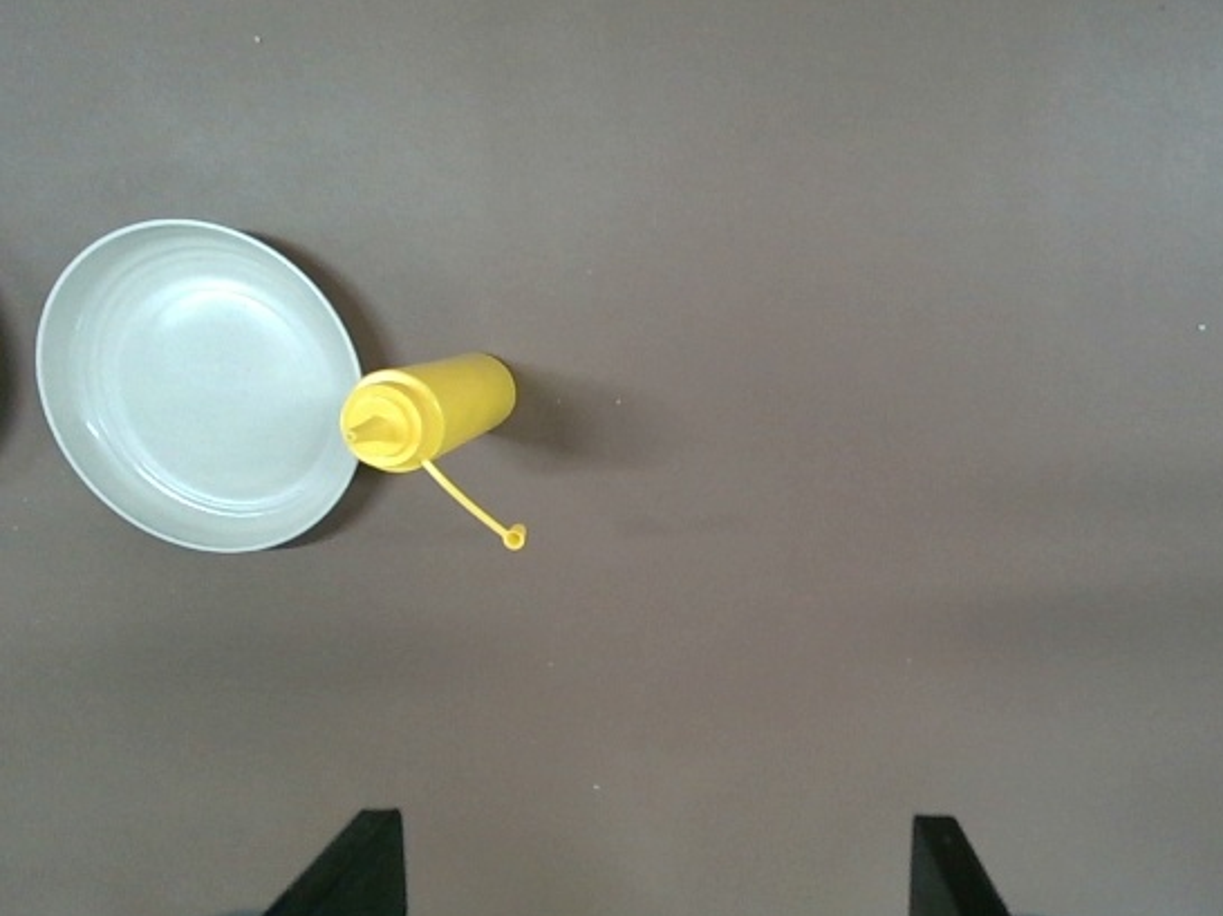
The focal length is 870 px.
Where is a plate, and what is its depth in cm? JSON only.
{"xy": [195, 368], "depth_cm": 52.9}
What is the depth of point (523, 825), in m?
0.612
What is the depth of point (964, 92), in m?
0.480
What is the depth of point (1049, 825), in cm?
59.8
